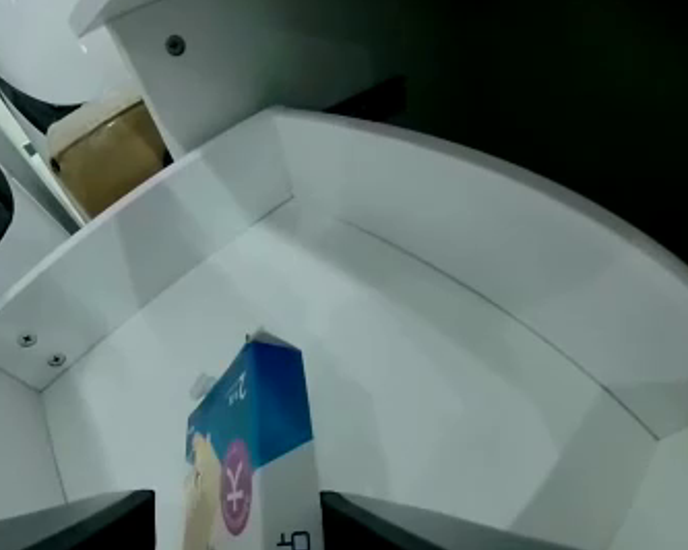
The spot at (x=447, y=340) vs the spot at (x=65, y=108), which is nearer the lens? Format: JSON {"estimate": "spot at (x=447, y=340)"}
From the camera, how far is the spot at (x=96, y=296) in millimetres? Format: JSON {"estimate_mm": 178}
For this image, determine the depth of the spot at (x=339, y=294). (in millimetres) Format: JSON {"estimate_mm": 208}
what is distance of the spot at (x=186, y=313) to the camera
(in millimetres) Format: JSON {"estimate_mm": 206}
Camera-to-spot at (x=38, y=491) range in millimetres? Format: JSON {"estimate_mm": 95}
